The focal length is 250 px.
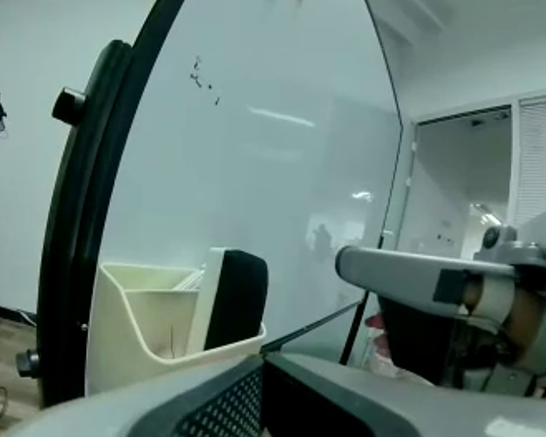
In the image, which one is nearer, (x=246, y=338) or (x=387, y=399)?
(x=387, y=399)

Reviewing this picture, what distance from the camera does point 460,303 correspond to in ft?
0.334

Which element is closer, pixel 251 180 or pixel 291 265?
pixel 251 180

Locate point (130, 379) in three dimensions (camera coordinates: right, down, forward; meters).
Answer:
(-0.088, 0.100, 0.123)

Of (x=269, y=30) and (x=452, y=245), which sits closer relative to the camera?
(x=269, y=30)

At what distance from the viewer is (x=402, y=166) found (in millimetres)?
2200

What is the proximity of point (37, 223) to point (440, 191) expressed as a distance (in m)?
3.361

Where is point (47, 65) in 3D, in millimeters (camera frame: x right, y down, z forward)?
(-1260, -907, 993)

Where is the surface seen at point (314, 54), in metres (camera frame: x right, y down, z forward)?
(0.072, -0.277, 0.383)

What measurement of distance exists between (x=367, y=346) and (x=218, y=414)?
2.481 metres

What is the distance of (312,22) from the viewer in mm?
363

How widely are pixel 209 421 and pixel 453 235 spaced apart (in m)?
3.243

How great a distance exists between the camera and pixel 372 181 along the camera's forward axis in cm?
83.2

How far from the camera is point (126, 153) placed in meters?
0.180

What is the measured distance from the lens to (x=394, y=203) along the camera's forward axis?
2.183 metres

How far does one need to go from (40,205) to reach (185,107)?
4.974 ft

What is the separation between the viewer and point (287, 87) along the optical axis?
33.8 centimetres

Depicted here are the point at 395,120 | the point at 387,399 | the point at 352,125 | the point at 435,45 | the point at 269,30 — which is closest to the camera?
the point at 387,399

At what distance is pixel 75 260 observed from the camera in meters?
0.151

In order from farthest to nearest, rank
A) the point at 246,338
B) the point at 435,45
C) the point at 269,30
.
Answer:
the point at 435,45
the point at 269,30
the point at 246,338

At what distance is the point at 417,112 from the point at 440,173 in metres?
0.665

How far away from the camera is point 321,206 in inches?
19.84

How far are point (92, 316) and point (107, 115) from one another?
15.8cm
